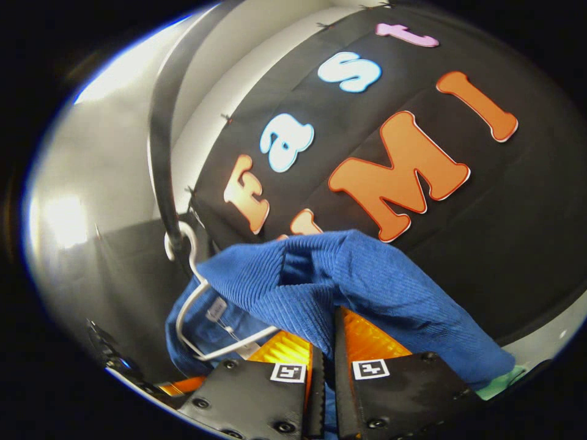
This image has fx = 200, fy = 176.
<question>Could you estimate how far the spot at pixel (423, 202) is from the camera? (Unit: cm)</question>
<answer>47.5</answer>
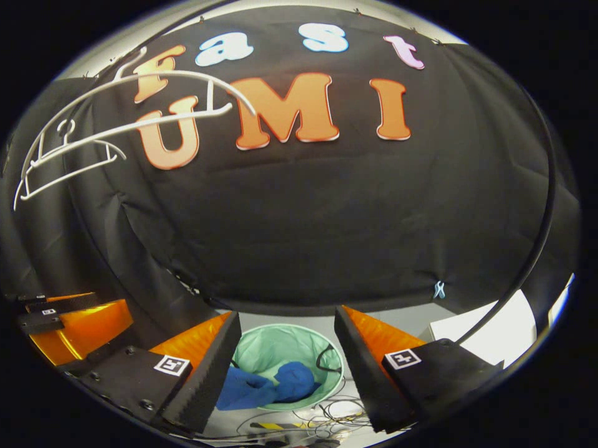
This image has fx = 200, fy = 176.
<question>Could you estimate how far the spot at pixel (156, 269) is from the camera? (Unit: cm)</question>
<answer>81.4</answer>
